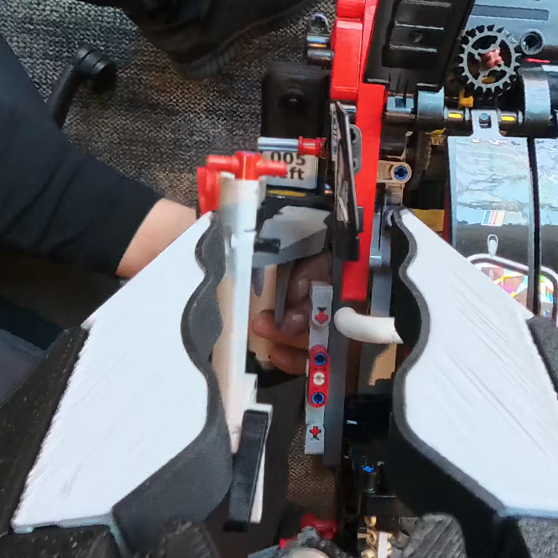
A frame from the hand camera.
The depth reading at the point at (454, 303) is 9.6 cm.
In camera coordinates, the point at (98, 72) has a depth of 78.0 cm.
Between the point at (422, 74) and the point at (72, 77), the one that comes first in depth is the point at (422, 74).
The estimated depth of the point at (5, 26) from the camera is 82.3 cm.
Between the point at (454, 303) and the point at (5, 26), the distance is 96.8 cm.
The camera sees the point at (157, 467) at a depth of 6.9 cm.
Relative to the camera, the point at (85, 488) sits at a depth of 6.7 cm.
